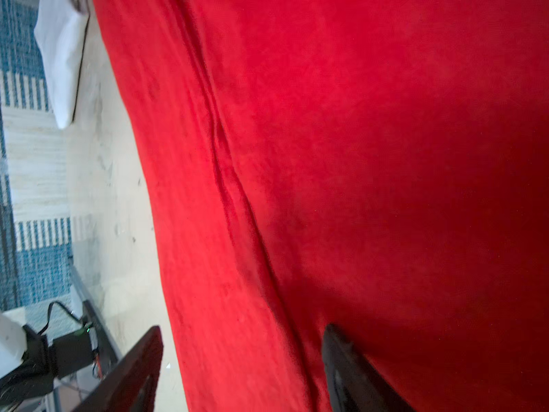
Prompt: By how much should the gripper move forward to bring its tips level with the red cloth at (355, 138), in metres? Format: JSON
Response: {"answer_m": 0.017}

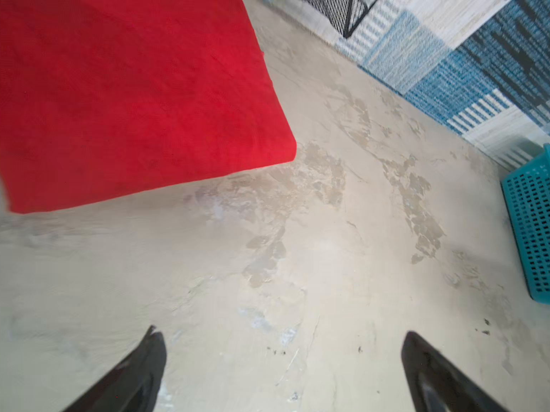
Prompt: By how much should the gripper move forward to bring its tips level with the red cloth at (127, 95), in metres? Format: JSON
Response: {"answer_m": 0.161}

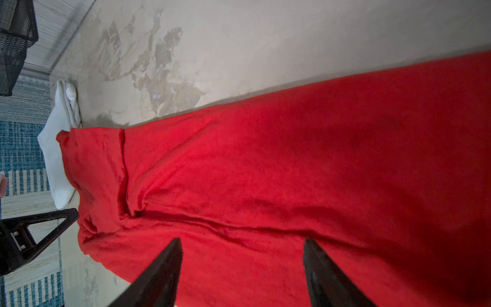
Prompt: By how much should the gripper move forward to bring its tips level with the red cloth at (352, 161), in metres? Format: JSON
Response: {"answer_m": 0.043}

